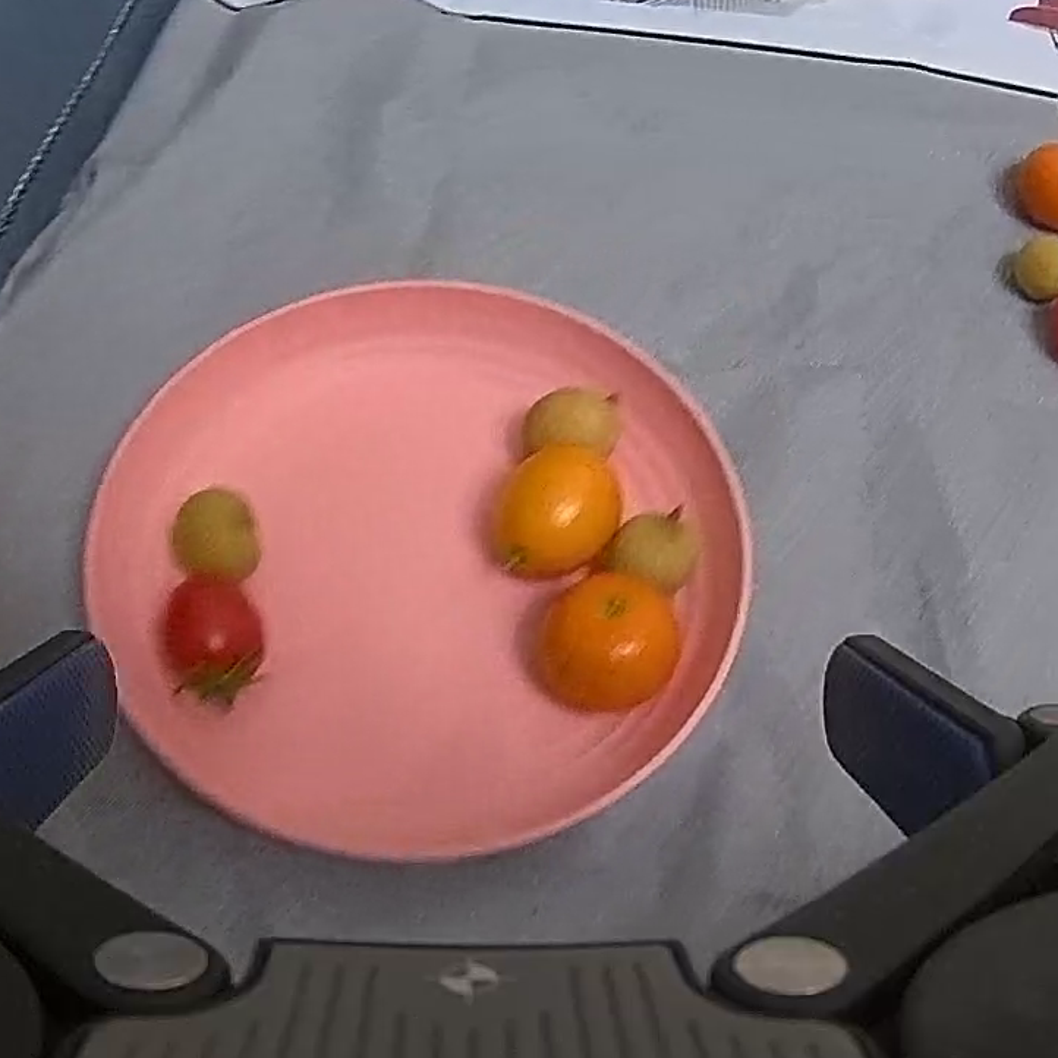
> will need to grip the orange seen at [607, 646], how wide is it
3.9 cm
> Before I do anything, I need to know how wide the pink plate is.
19.8 cm
